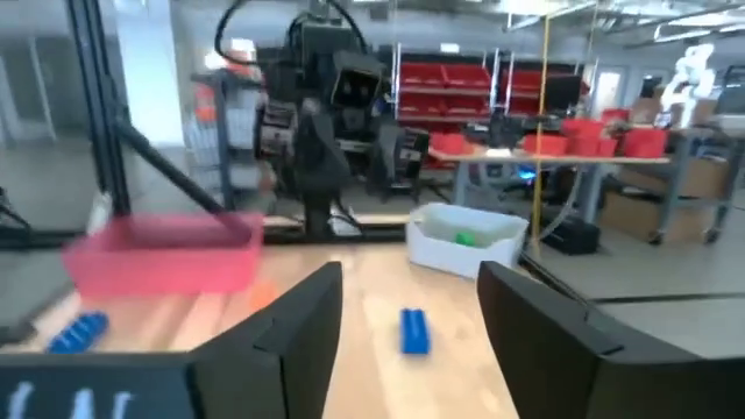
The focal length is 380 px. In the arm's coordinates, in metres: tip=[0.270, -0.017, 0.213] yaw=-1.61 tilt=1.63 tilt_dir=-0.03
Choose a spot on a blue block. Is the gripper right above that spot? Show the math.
Blue block: pixel (414, 333)
Going straight down, the gripper lands: below the image
Error right in the image ≈ 0.042 m
Error up in the image ≈ 0.275 m
Image right, in the arm's axes = (cos(yaw), sin(yaw)) = (cos(-1.61), sin(-1.61)) = (-0.039, -0.999)
Image up, in the arm's axes = (-sin(yaw), cos(yaw)) = (0.999, -0.039)
Move = error right * image right + error up * image up = 0.042 * (-0.039, -0.999) + 0.275 * (0.999, -0.039) = (0.273, -0.053) m
Target = tip + move = (0.270, -0.017) + (0.273, -0.053) = (0.543, -0.070) m
Distance to move = sqrt(0.273^2 + (-0.053)^2) = 0.278 m
Lined up (within 0.02 m)? 0.278 >= 0.02, so no
